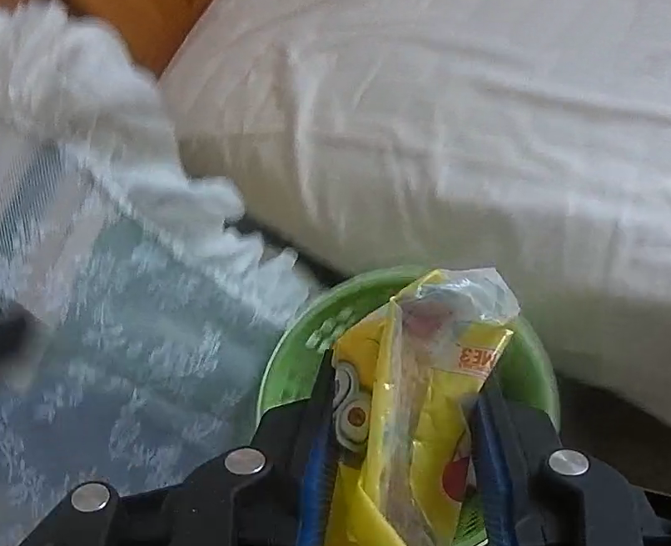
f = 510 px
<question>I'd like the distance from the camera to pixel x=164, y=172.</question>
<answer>370 mm</answer>
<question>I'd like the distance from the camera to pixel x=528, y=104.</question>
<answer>512 mm</answer>
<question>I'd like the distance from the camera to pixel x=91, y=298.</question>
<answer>341 mm</answer>
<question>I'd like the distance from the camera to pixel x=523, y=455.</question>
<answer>83 mm</answer>
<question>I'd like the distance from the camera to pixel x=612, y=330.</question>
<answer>429 mm</answer>
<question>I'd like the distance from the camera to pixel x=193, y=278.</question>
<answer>413 mm</answer>
